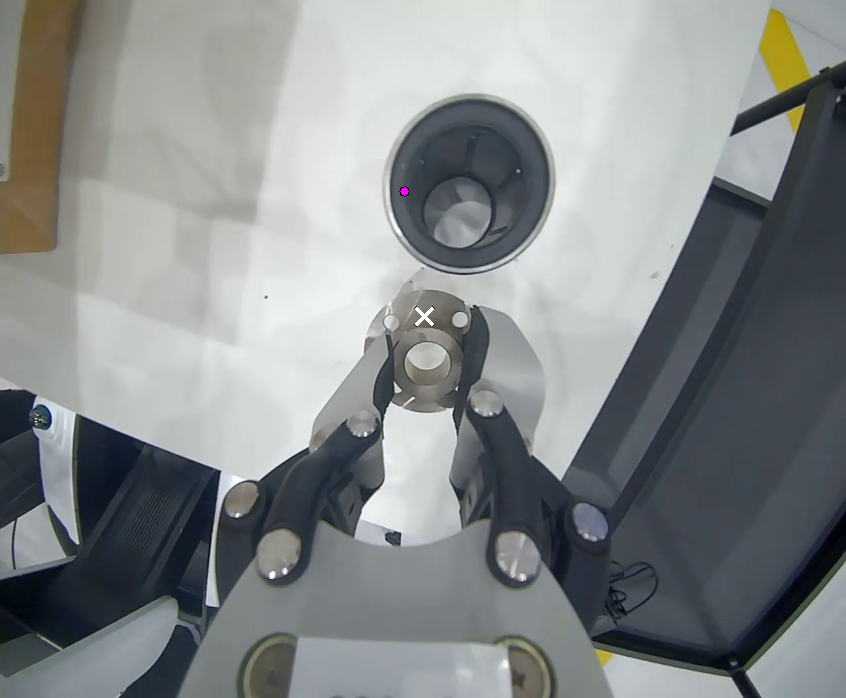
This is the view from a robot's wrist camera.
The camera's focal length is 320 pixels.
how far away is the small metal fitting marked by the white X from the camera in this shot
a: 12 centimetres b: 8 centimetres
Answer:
a
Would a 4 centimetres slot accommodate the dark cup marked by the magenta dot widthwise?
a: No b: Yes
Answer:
a
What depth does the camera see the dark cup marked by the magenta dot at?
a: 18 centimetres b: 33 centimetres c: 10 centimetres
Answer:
c
